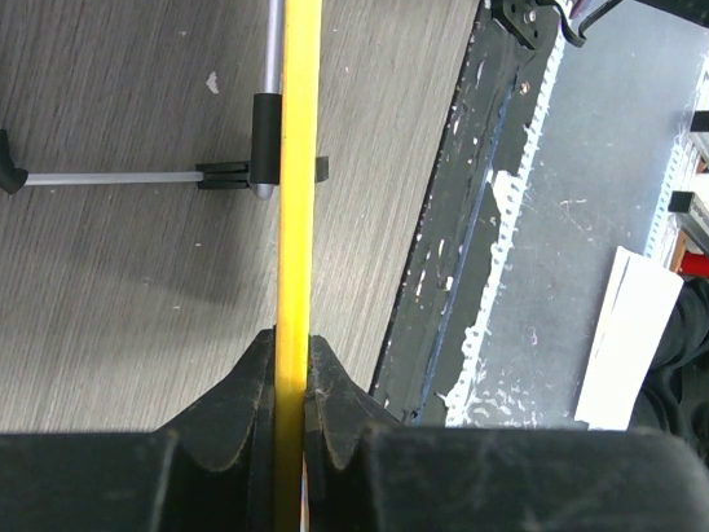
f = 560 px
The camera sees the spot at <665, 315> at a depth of 0.772m.
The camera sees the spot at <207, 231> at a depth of 0.290m.
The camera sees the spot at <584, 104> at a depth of 0.574m.
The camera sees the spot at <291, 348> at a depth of 0.103m.
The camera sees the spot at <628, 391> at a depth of 0.761m.
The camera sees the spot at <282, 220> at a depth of 0.096m.
